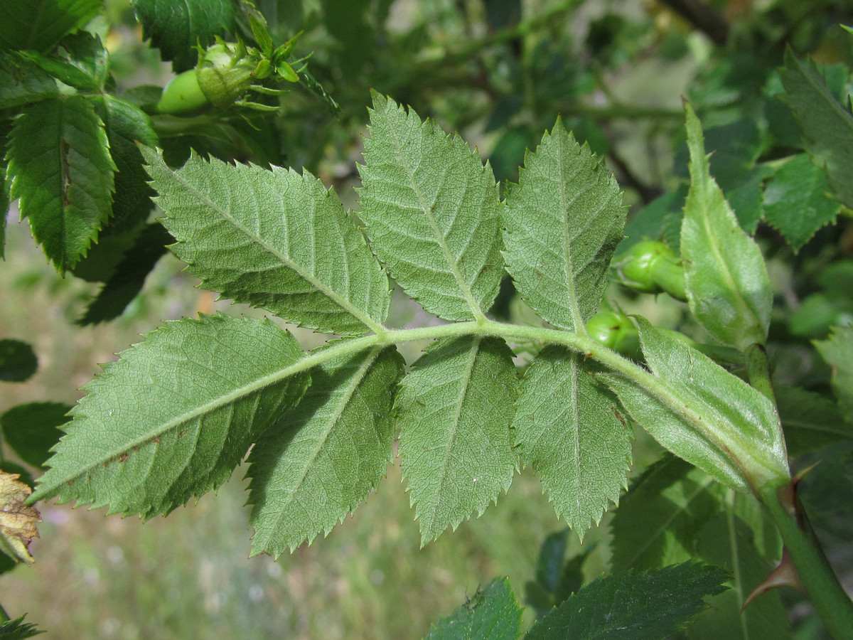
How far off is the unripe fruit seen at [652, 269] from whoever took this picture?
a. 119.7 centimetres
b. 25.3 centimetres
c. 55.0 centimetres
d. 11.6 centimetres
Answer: d. 11.6 centimetres
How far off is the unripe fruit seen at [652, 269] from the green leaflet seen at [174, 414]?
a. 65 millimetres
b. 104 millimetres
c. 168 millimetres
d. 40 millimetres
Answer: a. 65 millimetres
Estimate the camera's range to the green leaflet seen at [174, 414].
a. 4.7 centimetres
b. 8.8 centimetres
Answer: b. 8.8 centimetres
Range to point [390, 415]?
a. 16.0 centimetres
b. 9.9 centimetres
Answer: b. 9.9 centimetres
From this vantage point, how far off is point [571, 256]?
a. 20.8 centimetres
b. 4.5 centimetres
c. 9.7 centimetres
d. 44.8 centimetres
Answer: c. 9.7 centimetres
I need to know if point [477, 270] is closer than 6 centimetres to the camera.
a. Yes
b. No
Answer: b. No
